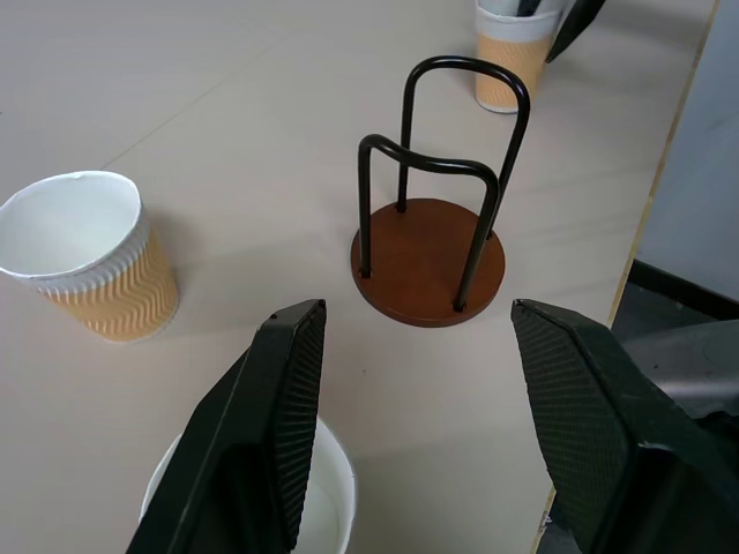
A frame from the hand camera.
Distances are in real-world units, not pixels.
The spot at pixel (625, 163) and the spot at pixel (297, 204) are 267 mm apart.
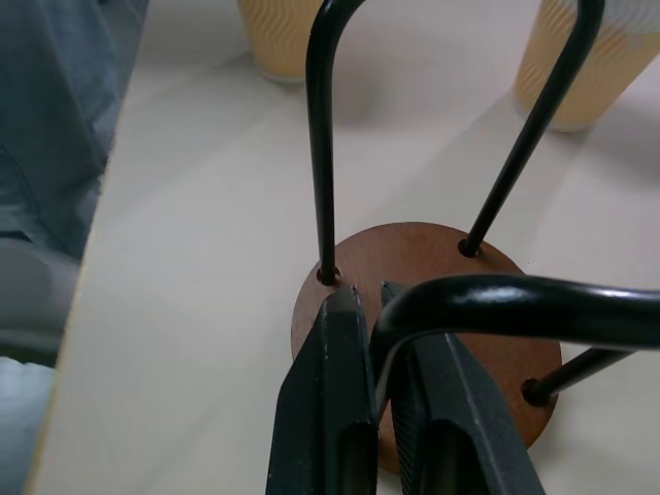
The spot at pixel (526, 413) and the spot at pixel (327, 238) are 86 mm apart.
